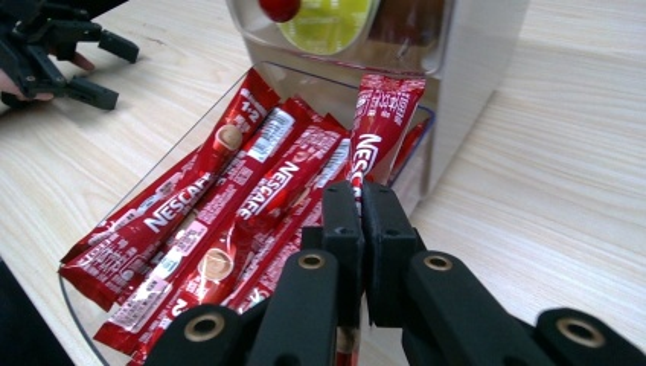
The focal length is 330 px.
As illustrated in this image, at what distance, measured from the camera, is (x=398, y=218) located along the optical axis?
0.079 m

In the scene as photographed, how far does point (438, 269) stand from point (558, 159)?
0.707 feet

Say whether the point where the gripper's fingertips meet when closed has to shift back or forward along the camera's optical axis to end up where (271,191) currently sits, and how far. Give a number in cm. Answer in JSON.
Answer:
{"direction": "forward", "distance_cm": 5.3}

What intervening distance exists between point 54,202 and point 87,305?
122 mm

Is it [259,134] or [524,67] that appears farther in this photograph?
[524,67]

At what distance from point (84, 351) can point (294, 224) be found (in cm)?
15.9

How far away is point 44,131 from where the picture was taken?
1.121ft

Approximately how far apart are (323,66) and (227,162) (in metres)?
0.074

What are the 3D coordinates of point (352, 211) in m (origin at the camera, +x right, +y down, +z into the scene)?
(0.008, 0.007, 0.085)

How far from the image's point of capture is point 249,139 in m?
0.195

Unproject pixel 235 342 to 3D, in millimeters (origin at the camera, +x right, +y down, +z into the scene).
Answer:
(-14, 25, 52)

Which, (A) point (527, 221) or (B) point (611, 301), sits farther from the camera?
(A) point (527, 221)

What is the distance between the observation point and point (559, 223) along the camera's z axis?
198 millimetres

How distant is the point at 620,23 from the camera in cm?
30.9

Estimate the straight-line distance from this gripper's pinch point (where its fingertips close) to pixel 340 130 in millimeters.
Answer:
82

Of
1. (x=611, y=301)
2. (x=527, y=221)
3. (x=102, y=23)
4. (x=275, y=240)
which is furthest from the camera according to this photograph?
(x=102, y=23)

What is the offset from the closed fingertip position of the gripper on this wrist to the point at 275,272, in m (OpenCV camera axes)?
(-0.028, 0.029, 0.019)

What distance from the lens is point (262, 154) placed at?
0.586 ft

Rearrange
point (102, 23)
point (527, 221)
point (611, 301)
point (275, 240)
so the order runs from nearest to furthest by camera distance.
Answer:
point (275, 240), point (611, 301), point (527, 221), point (102, 23)

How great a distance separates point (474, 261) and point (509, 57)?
165 mm

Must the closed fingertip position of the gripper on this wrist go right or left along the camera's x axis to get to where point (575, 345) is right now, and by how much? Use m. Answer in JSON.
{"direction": "right", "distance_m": 0.029}

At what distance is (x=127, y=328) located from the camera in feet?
0.467

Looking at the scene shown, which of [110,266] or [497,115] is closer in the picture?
[110,266]

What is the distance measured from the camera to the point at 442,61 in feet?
0.427

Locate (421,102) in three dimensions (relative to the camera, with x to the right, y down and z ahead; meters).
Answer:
(0.046, -0.037, 0.153)

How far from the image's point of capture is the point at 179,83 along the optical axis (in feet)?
1.189

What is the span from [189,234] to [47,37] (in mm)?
330
